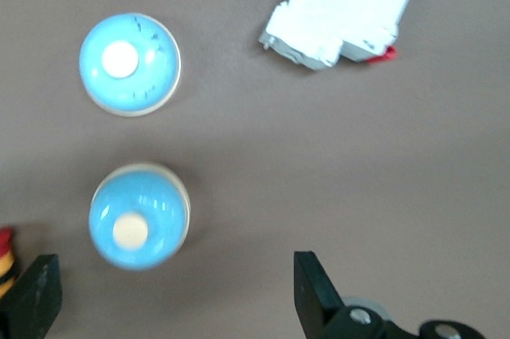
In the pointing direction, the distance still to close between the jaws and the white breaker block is 3 in.
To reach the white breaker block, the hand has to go right.
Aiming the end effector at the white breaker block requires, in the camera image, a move up.
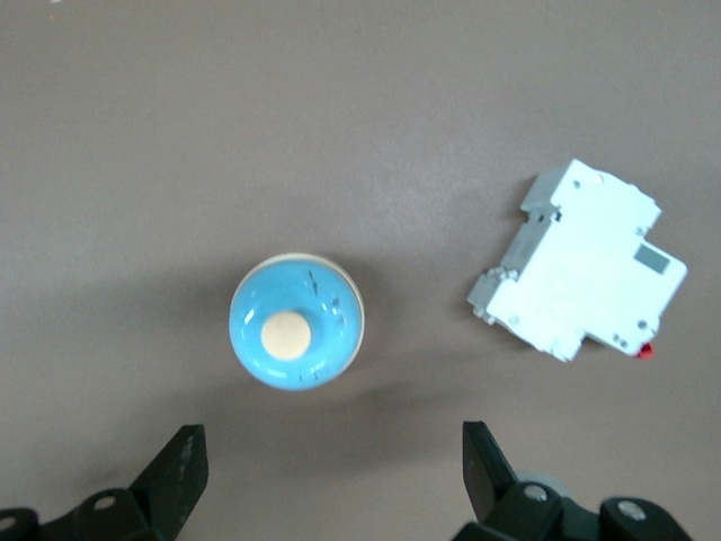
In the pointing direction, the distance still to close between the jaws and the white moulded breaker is 1 in.
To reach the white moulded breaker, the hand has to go right.
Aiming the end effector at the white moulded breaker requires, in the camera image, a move up.
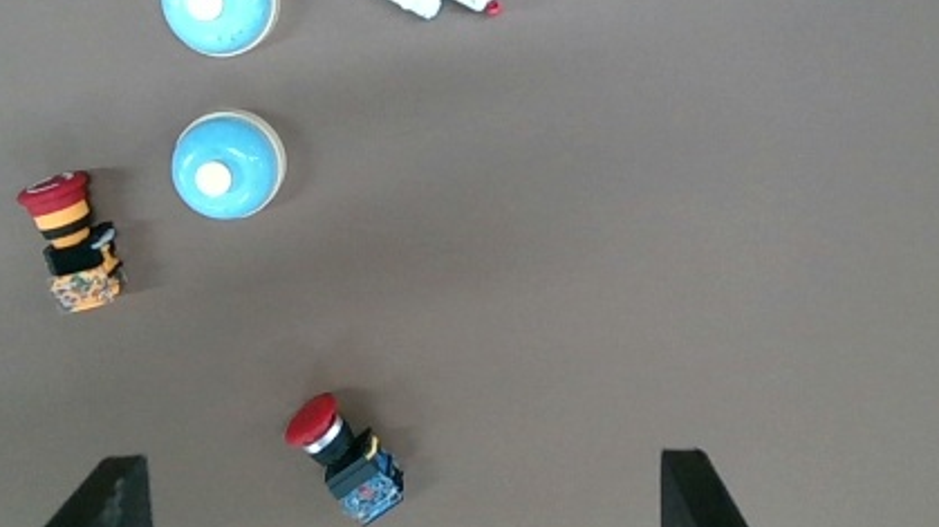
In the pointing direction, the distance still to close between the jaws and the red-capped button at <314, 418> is 14 in.
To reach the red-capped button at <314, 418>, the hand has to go left.
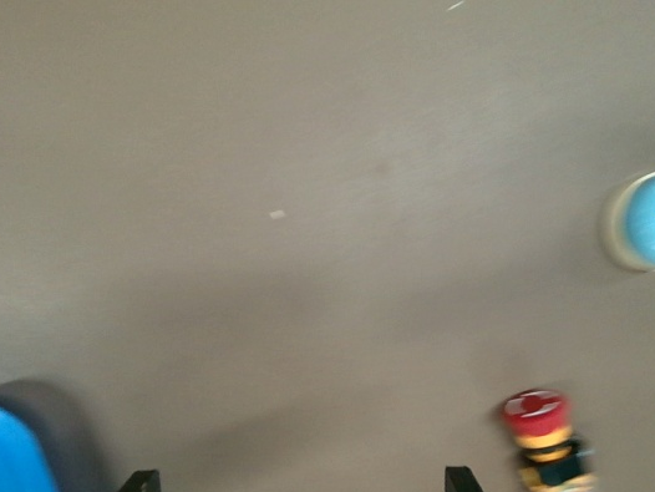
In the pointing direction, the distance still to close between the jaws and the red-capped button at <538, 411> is 5 in.
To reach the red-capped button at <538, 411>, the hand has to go right.
